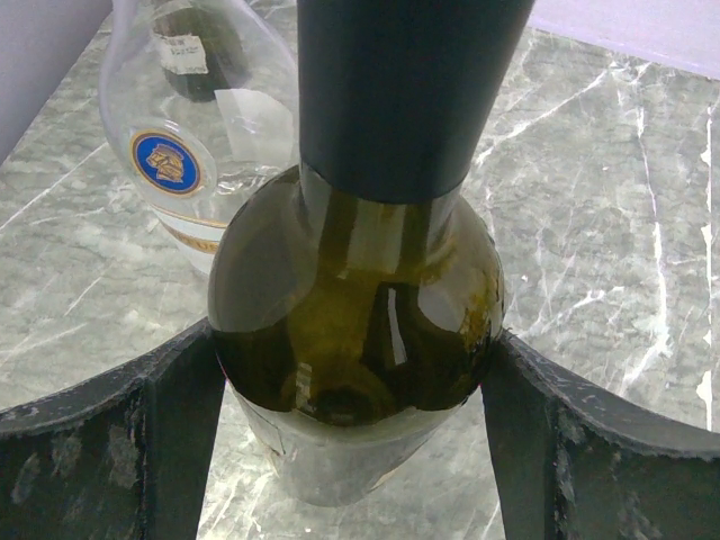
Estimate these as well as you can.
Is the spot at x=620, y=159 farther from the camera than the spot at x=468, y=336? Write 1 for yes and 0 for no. 1
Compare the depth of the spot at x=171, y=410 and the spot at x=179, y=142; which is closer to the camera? spot at x=171, y=410
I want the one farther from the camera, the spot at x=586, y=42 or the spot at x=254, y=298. spot at x=586, y=42
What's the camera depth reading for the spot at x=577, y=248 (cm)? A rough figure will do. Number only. 34
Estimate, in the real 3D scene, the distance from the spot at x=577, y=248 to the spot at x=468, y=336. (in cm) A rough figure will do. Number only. 27
